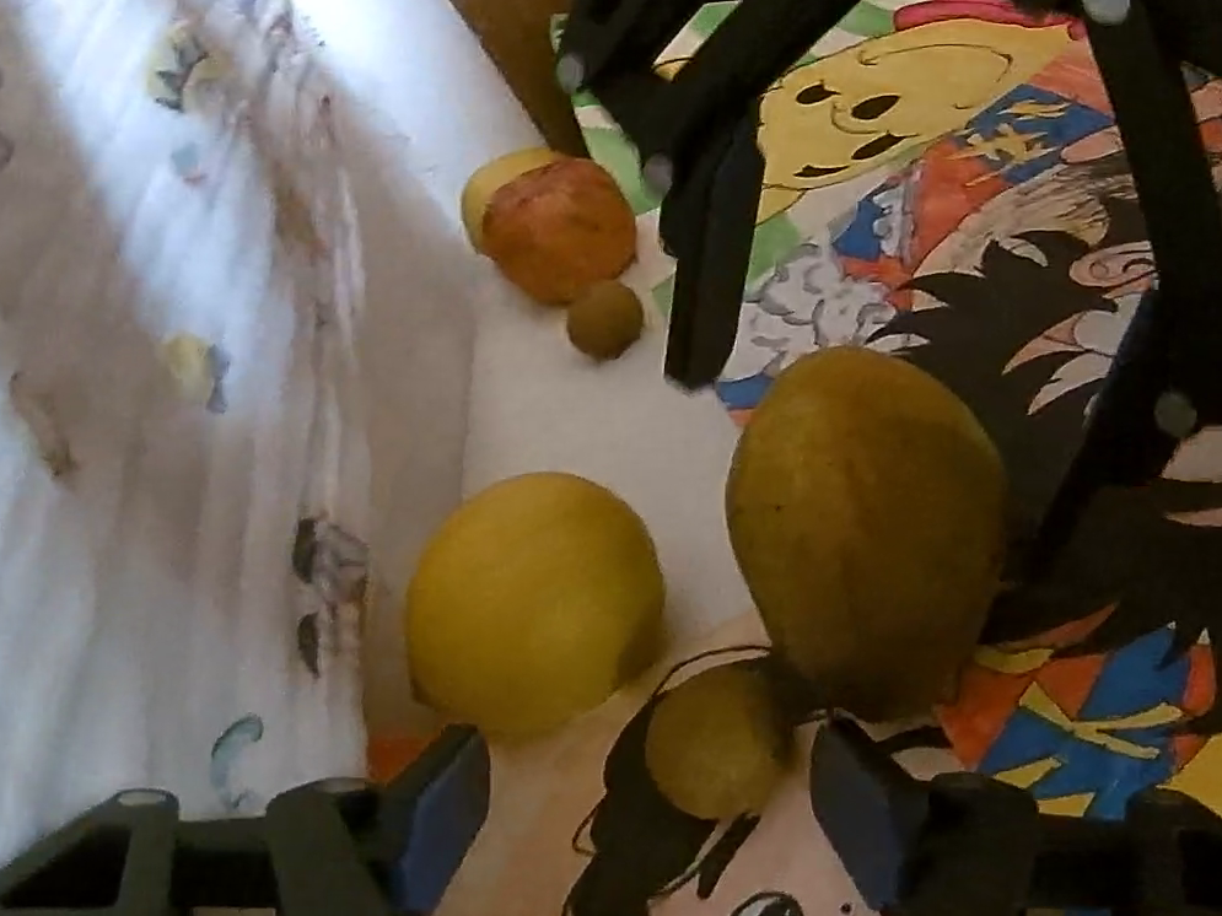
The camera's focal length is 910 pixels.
### If the yellow fruit at pixel (533,618) were set centered on the small brown fruit at pixel (721,737), would some of the small brown fruit at pixel (721,737) still show around it when seen from above?
No.

### If the photo were cut vertically halfway between the yellow fruit at pixel (533,618) and the small brown fruit at pixel (721,737), would the small brown fruit at pixel (721,737) be on the right or left piece?
Right.

### A horizontal scan of the image sees the yellow fruit at pixel (533,618) before the small brown fruit at pixel (721,737). At which edge, right or left, does the scan finish?
Right.

